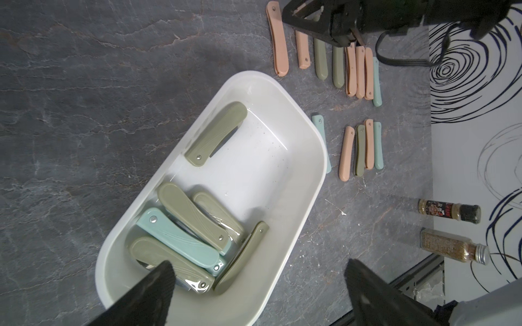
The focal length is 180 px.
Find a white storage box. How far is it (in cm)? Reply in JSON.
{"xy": [310, 141], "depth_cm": 24.6}
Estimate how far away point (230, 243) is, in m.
0.238
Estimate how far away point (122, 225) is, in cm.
13.7
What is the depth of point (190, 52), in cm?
22.2
